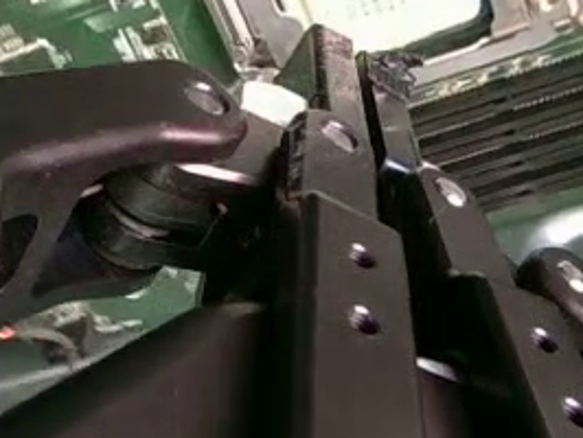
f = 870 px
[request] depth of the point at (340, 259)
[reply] ~0.091 m
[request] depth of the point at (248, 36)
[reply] ~0.206 m
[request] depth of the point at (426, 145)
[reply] ~0.230 m
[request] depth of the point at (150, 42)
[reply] ~0.213 m
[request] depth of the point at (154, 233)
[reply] ~0.107 m
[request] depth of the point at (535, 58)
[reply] ~0.216 m
